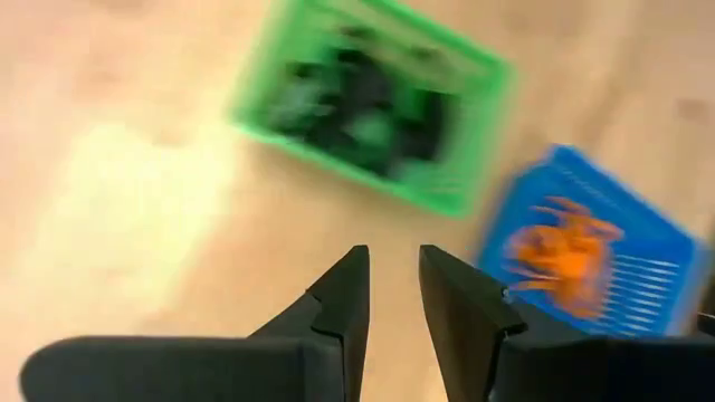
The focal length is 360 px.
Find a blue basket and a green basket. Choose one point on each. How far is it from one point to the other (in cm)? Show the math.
Blue basket: at (659, 269), depth: about 28.2 cm
Green basket: at (440, 184), depth: about 26.7 cm
Gap in the image plane: about 18.9 cm
Depth gap = 28.2 - 26.7 = 1.5 cm
Straight-line distance = sqrt(gap in the image plane^2 + depth gap^2) = sqrt(18.9^2 + 1.5^2) = 19.0 cm
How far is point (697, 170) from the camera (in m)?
0.35
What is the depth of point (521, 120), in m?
0.30
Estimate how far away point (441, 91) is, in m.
0.26
